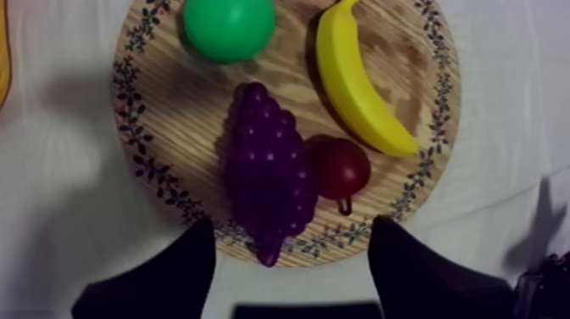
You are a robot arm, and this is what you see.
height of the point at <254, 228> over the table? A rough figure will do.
2 inches
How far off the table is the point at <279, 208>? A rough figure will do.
2 inches
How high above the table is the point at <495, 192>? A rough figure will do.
0 inches
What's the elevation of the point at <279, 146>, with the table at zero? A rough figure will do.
2 inches
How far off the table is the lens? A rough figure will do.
11 inches
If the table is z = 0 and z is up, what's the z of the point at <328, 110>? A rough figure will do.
0 inches
